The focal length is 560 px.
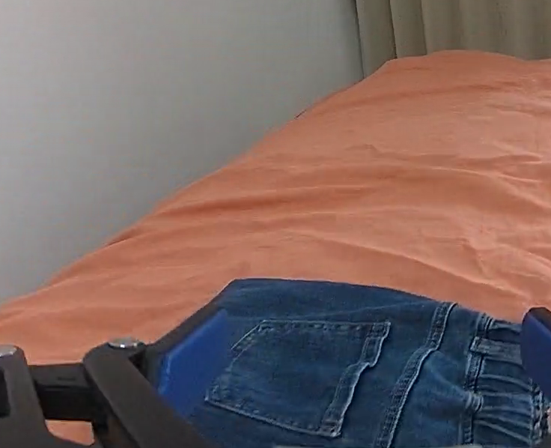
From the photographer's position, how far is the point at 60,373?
3.68 inches

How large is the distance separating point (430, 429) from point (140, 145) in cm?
112.9

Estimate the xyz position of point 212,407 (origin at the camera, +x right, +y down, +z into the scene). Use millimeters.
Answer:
(-54, 145, 426)

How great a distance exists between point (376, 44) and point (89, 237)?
1.222 meters

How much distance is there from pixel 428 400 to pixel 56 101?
3.413ft

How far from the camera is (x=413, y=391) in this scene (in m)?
0.405

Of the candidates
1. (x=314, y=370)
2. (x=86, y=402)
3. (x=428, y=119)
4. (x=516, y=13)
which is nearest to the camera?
(x=86, y=402)

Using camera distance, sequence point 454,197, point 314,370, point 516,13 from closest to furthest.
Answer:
point 314,370
point 454,197
point 516,13

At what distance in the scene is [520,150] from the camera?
724 mm

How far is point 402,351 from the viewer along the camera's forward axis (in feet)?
1.467

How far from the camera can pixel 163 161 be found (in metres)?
1.417

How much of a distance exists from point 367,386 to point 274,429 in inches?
3.22

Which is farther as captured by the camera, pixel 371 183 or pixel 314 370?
pixel 371 183

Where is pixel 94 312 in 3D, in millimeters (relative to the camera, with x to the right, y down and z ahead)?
(-199, 97, 583)

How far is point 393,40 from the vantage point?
1.864m

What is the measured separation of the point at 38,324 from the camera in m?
0.578

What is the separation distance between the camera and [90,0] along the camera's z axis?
3.793 feet

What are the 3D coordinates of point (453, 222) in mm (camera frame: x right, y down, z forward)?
(199, 0, 606)

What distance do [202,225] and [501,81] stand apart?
64.2 centimetres

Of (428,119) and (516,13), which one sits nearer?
(428,119)

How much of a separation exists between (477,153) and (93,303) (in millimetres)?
542

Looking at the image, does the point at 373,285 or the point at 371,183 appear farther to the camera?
the point at 371,183

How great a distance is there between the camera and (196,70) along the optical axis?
1445 mm
